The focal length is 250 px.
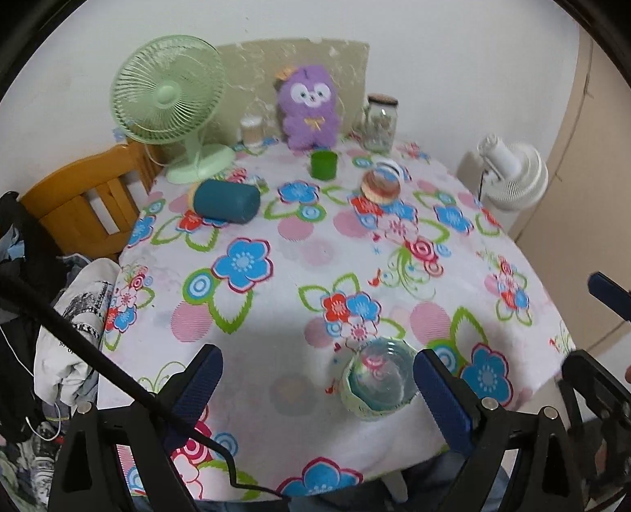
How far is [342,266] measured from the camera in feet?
1.080

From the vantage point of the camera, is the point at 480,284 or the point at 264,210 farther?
the point at 264,210

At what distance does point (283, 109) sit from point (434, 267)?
48.3 cm

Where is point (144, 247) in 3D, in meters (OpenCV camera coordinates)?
(-0.290, -0.022, 0.354)

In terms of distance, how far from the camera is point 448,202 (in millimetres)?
445

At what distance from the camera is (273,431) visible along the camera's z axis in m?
0.192

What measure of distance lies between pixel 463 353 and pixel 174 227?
18.63 inches

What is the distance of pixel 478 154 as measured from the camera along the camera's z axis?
0.792 metres

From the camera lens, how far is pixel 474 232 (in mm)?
391

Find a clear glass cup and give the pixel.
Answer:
(381, 379)

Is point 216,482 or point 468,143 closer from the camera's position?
point 216,482

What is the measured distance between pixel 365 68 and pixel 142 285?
70.5 cm

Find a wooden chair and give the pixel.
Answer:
(82,198)

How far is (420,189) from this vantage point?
0.469m

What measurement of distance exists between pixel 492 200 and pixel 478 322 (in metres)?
0.674

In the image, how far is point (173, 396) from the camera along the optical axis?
6.6 centimetres

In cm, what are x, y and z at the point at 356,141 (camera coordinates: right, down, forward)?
(11.0, -31.1, 62.0)

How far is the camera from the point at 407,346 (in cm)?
18.5

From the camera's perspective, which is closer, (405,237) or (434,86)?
(405,237)
